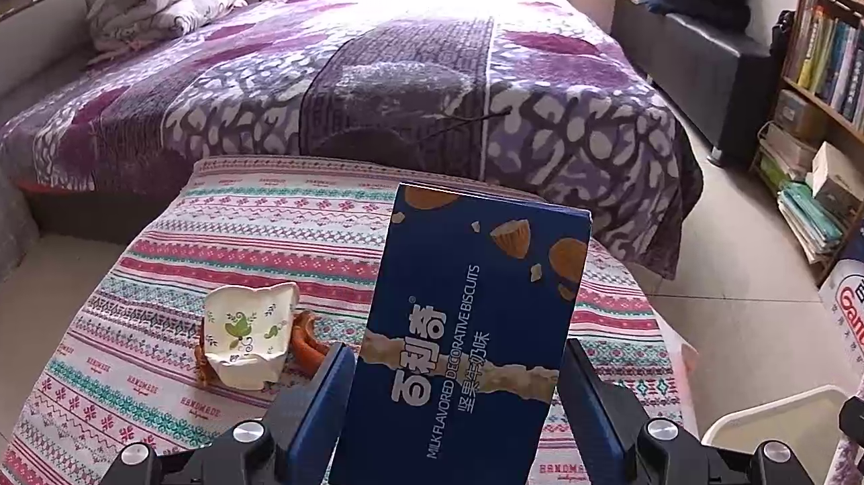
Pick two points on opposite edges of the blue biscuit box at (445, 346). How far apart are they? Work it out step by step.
Physical size: about 5.2 cm
Opposite edges: (366, 326), (559, 377)
Size in the image = sqrt((559 - 366)^2 + (377 - 326)^2) = 200 px
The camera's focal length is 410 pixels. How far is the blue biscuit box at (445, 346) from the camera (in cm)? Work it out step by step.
Distance from the camera = focal length * physical size / size in the image = 410 * 5.2 / 200 = 10.7 cm
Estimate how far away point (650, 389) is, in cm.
29.1
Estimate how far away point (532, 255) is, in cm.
10.6
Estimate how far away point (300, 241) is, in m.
0.403
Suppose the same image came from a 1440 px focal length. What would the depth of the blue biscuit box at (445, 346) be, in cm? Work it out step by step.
Distance from the camera = focal length * physical size / size in the image = 1440 * 5.2 / 200 = 37.4 cm
